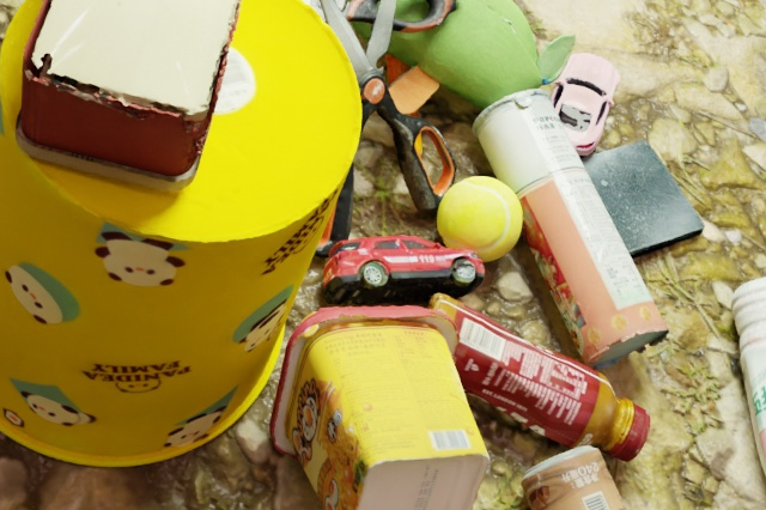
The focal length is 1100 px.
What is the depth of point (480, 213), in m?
0.802
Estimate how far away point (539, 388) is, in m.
0.746
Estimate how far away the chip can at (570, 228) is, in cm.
85.7
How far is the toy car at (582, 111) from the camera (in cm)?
95.9
